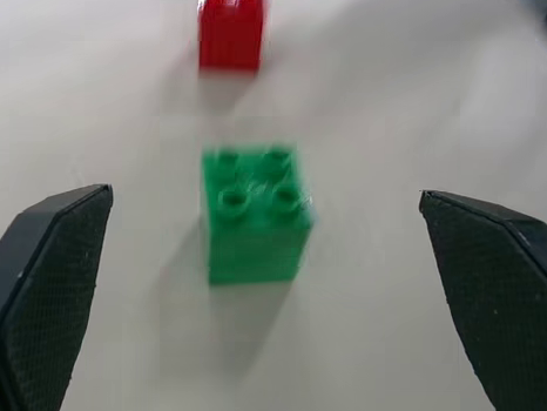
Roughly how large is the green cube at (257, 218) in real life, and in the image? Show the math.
Real span ≈ 5.2 cm
Endpoints: (253, 146), (262, 281)
Apparent span = √((262 - 253)² + (281 - 146)²) = 135 px
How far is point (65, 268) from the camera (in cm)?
7.5
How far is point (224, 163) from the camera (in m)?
0.17
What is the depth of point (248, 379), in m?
0.16
